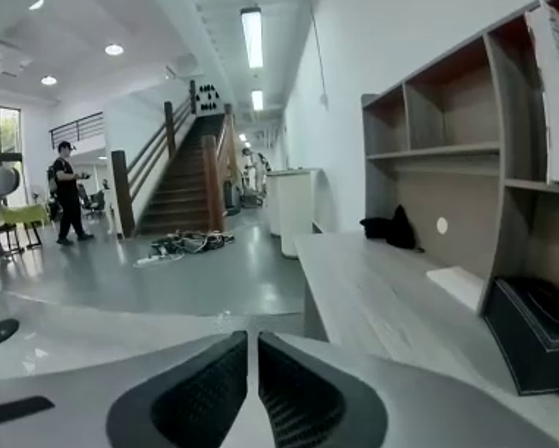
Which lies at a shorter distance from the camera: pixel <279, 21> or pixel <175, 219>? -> pixel <279, 21>
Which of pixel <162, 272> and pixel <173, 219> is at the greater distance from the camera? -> pixel <173, 219>
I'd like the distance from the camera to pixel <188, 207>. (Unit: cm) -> approx. 342 cm
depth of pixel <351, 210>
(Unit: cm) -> approx. 154 cm
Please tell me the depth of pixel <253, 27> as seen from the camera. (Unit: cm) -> approx. 180 cm
